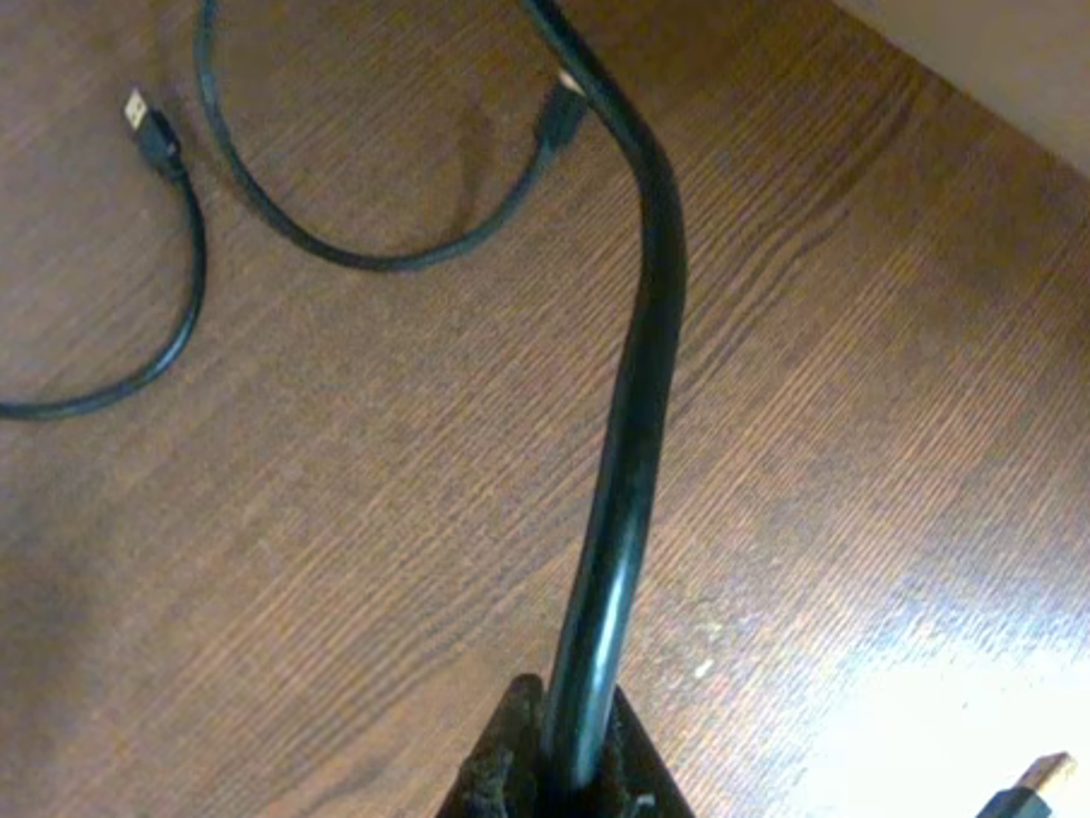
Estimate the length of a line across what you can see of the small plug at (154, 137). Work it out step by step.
Physical size ≈ 4.1 cm
Endpoints: (132, 93), (175, 179)
Size in the image = √((175 - 132)² + (179 - 93)²) = 96 px
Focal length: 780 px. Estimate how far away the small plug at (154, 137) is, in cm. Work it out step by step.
Distance from the camera = focal length · physical size / size in the image = 780 · 4.1 / 96 = 33.3 cm
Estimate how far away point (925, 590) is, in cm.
29.0
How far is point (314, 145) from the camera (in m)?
0.33
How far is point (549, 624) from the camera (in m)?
0.28
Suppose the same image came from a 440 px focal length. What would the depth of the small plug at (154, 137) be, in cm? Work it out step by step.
Distance from the camera = focal length · physical size / size in the image = 440 · 4.1 / 96 = 18.8 cm
